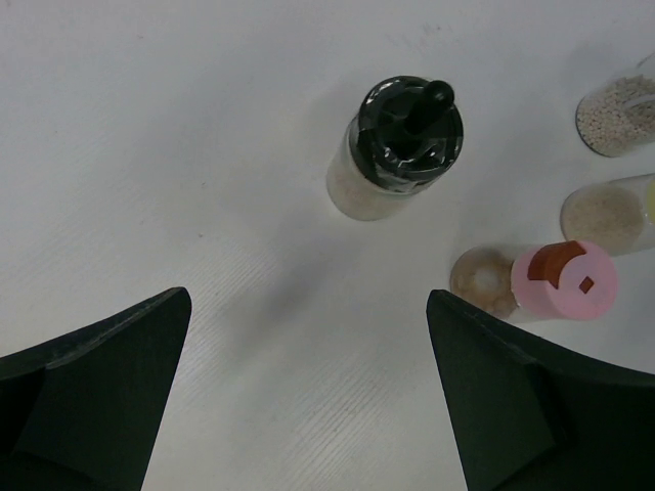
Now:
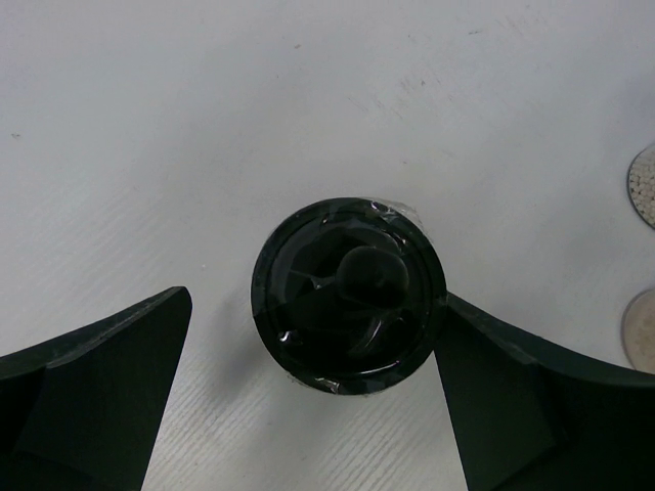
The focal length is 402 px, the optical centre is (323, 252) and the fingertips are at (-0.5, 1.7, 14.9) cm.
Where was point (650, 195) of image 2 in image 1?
[589, 122]
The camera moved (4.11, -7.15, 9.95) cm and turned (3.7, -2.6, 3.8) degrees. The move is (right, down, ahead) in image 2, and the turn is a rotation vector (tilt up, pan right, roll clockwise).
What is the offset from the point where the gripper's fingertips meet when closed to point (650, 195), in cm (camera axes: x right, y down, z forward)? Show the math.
Match in image 1: (589, 122)
Lens distortion: small
With the camera's turn undone = (589, 122) rotated by (-3.7, 2.6, -3.8) degrees = (602, 129)
Parallax in y = 129 - 195 = -66 px
Pixels from centre = 129 - 252 = -123 px
Depth = (focal length * move down - pixels from centre * move ahead) / parallax = (402 * (-7.15) - (-123) * 9.95) / (-66) = (-2874.3 - (-1223.85)) / (-66) = -1650.45 / (-66) = 25.0 cm
Right of the camera ≈ 20.7 cm
Down from the camera ≈ -3.6 cm
Offset = (right, down, depth) - fingertips = (20.7, -3.6, 25.0) - (-0.5, 1.7, 14.9) = (21.2, -5.3, 10.1) cm
Is that point where the fingertips would close? no
